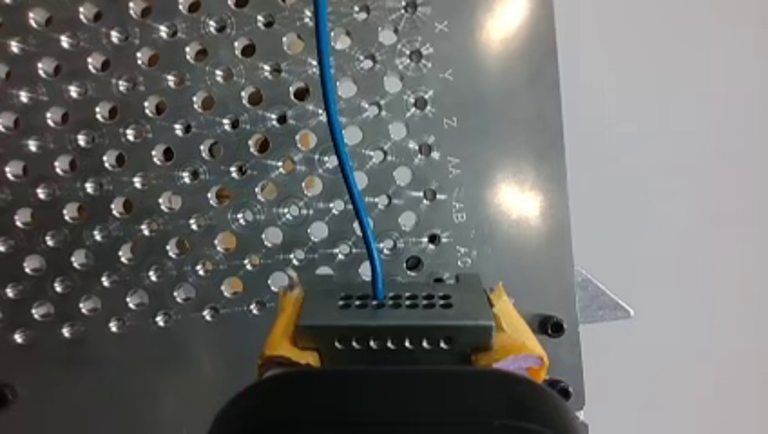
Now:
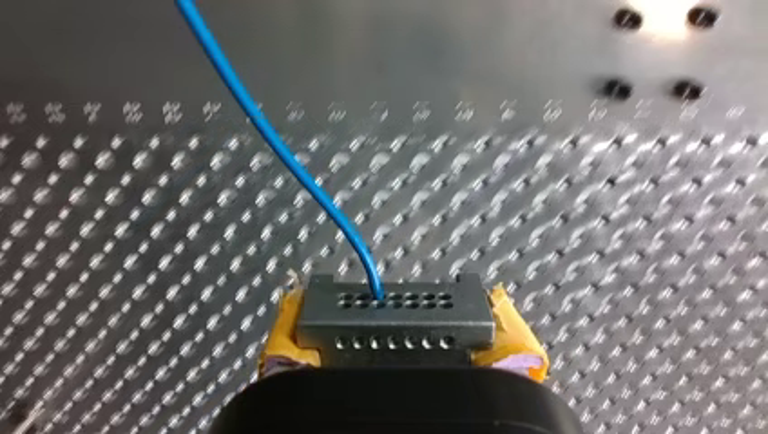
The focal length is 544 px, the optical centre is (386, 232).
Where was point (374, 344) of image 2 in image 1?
moved
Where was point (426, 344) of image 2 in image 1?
moved
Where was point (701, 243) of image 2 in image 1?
out of view
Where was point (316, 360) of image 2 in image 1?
moved
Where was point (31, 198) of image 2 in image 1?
out of view
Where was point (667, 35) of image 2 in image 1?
out of view
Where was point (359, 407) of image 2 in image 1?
on the gripper
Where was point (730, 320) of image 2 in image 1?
out of view
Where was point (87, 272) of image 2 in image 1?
out of view
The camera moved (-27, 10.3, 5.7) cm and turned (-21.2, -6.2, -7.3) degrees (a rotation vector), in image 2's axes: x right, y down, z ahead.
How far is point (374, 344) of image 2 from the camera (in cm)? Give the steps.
In image 1: it moved, so can't triangulate
Depth ≈ 11.5 cm
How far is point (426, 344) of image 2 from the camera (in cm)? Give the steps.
In image 1: it moved, so can't triangulate
Depth ≈ 11.5 cm
